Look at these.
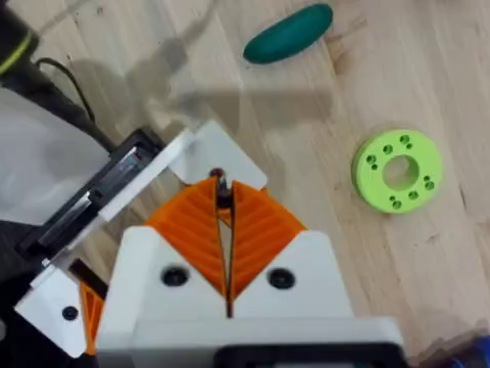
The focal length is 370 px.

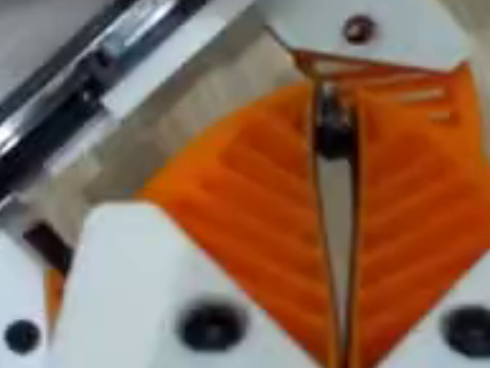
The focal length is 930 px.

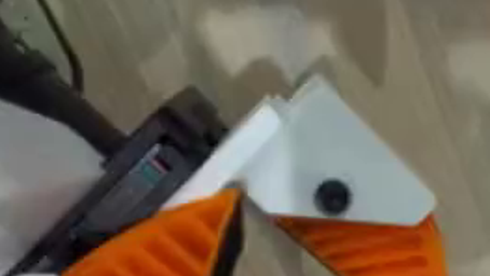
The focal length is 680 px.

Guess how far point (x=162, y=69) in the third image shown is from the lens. Approximately 38.2 cm
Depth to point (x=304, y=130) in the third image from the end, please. Approximately 40.0 cm
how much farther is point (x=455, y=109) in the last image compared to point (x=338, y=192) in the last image Approximately 15.8 cm
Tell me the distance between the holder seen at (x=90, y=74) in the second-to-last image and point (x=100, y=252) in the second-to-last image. Approximately 10.2 cm
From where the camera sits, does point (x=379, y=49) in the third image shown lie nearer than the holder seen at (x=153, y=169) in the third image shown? No
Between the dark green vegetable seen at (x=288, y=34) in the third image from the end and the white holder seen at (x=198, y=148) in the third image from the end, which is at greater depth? The dark green vegetable
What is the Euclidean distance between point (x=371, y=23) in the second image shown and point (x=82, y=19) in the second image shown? Approximately 7.8 cm
